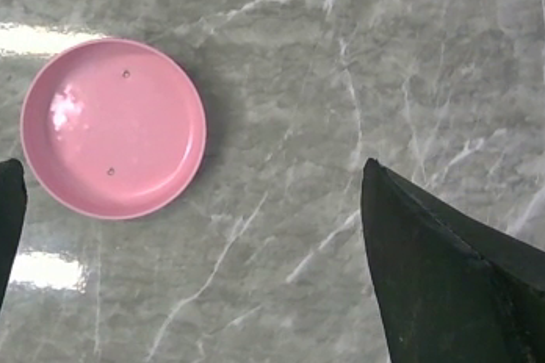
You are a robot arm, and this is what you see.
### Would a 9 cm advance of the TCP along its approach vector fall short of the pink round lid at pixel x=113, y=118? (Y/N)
Y

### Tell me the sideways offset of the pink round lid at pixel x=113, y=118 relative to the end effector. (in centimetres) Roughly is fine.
Estimate: 6 cm left.

